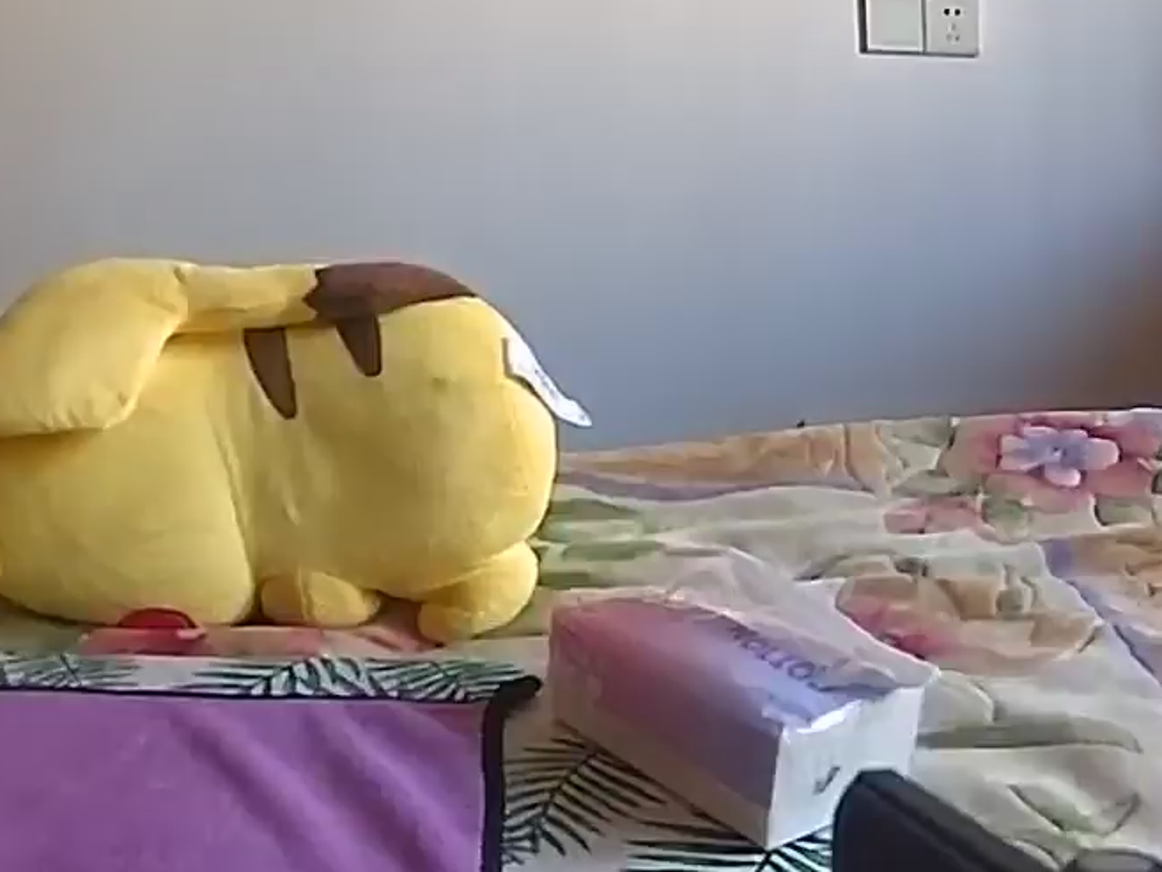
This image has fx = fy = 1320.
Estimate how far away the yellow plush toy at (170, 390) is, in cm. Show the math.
Real size ≈ 20.8 cm
Edges: (169, 260), (173, 609)
Size in the image = √((173 − 169)² + (609 − 260)²) = 349 px
Depth = focal length × real size ÷ size in the image = 1320 × 20.8 ÷ 349 = 78.7 cm
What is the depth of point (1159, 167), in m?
1.546
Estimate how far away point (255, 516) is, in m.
0.756
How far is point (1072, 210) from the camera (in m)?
1.582
